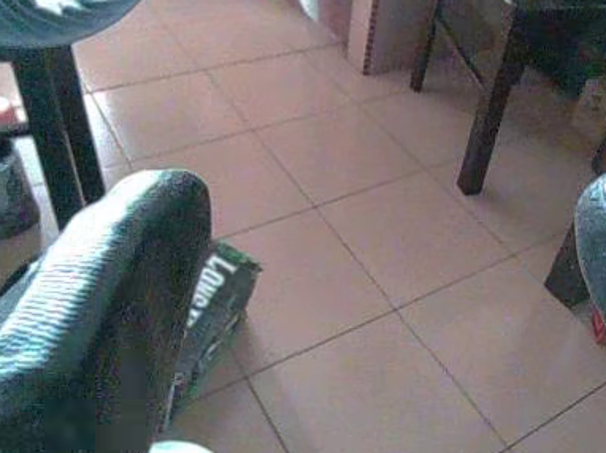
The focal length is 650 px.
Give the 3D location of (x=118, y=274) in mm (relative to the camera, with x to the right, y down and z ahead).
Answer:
(-19, 5, 69)

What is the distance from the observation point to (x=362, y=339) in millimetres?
950

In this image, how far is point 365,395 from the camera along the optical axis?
898 millimetres

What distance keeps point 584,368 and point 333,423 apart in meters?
0.381

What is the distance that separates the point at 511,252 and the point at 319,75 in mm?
574

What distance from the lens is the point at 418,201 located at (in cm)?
114.1

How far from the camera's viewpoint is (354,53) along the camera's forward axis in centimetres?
139.4

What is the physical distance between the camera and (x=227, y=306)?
2.807ft

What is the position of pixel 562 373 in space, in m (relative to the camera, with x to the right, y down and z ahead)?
(0.377, 0.213, 0.933)

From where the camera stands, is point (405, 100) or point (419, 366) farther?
point (405, 100)

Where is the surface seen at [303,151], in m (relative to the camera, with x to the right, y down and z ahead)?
(0.003, -0.141, 1.206)

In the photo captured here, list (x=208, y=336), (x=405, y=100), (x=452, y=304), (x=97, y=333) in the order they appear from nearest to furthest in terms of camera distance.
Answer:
(x=97, y=333)
(x=208, y=336)
(x=452, y=304)
(x=405, y=100)

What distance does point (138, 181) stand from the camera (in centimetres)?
9.0

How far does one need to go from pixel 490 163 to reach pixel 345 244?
0.371 meters

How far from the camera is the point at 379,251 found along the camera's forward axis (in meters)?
1.056

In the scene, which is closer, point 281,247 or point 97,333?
point 97,333

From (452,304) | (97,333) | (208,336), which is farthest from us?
(452,304)

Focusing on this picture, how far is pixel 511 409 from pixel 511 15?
0.581 meters

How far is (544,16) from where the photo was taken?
0.958 metres

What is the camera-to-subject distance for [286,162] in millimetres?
1181

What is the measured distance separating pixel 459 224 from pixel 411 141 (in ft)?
0.728

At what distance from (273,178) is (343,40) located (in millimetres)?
461

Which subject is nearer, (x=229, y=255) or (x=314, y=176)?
(x=229, y=255)
